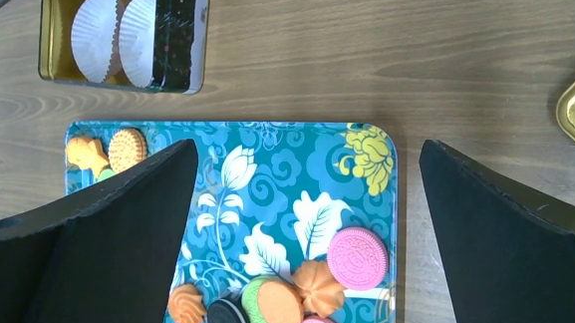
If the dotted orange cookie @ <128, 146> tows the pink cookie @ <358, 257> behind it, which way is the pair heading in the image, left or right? left
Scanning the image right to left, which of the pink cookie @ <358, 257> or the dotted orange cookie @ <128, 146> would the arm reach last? the dotted orange cookie
